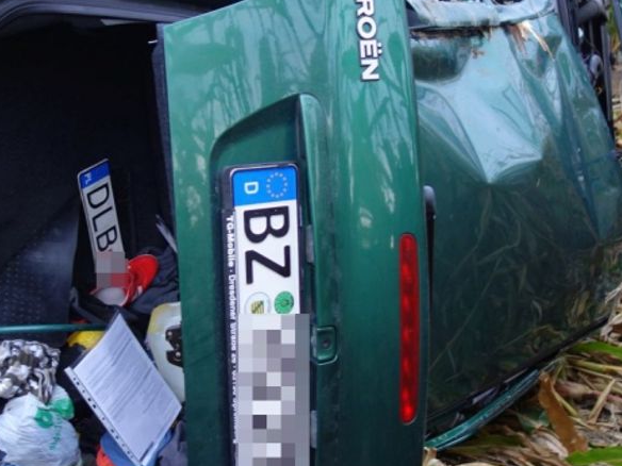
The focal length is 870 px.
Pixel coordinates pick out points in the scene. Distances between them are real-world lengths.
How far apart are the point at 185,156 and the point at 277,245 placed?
22 cm

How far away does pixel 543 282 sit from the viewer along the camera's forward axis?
7.68 feet

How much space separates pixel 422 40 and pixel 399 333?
819 millimetres

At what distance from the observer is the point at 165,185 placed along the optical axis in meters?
2.95

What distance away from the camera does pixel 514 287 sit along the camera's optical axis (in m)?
2.23

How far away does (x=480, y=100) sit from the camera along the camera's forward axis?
2190 millimetres

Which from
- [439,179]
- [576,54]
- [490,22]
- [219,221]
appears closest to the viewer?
[219,221]

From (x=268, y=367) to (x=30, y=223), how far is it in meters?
1.30

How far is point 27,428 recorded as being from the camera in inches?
77.6

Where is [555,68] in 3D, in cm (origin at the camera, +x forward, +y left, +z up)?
(262, -72, 49)

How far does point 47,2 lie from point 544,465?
187 centimetres

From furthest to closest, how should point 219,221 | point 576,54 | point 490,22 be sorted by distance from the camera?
point 576,54 → point 490,22 → point 219,221

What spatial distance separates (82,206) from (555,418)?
5.10ft

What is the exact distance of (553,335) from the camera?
2.52m

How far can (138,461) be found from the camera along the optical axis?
2107 millimetres

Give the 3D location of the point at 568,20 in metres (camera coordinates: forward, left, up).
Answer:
(3.31, -0.96, 0.79)

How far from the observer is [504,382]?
2425 millimetres

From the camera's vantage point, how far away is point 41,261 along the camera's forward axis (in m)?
2.56

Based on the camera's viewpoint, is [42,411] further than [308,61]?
Yes

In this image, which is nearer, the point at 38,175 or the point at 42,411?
the point at 42,411

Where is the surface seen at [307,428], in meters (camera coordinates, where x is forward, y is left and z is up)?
(1.52, 0.01, -0.34)

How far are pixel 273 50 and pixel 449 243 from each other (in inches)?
27.7

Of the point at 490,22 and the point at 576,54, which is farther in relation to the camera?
the point at 576,54
